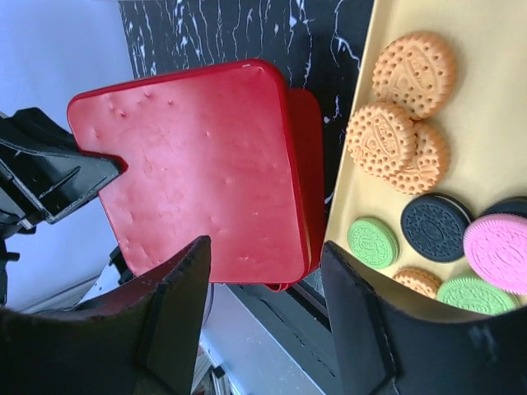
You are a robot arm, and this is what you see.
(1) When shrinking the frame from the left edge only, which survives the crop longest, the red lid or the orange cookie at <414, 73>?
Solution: The orange cookie.
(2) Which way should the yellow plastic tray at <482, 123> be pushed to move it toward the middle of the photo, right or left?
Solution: Left.
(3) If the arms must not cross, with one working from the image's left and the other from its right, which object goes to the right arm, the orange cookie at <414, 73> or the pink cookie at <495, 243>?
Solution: The pink cookie.
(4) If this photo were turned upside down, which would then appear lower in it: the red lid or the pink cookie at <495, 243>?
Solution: The red lid.
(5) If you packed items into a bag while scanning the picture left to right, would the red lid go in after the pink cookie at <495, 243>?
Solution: No.
